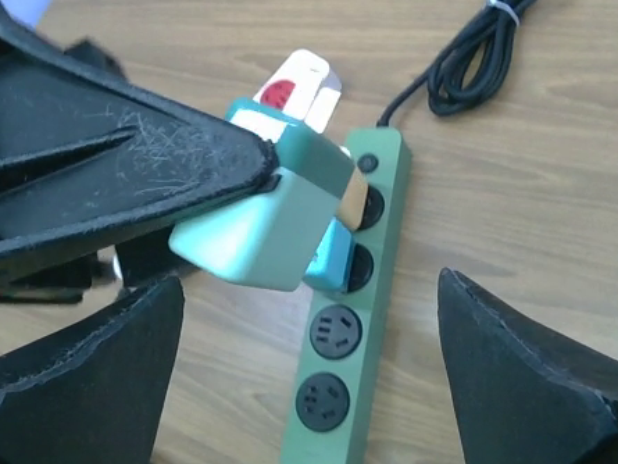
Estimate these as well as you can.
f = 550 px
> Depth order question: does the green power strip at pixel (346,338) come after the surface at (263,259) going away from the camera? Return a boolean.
True
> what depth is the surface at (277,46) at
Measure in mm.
Around 524 mm.
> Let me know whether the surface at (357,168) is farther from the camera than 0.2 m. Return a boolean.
True
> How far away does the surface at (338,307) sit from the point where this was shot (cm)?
Around 36.4 cm.
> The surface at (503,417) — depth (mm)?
Around 95 mm.
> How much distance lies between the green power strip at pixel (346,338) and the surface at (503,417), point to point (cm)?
Around 26.3 cm.
